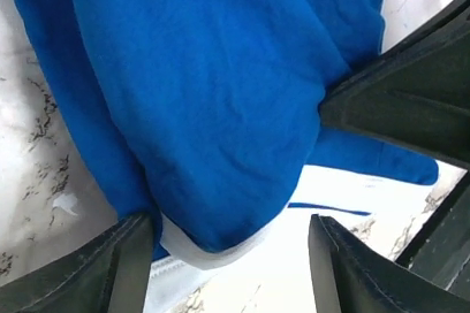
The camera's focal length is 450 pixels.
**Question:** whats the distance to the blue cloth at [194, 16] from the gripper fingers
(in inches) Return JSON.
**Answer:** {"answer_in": 2.8}

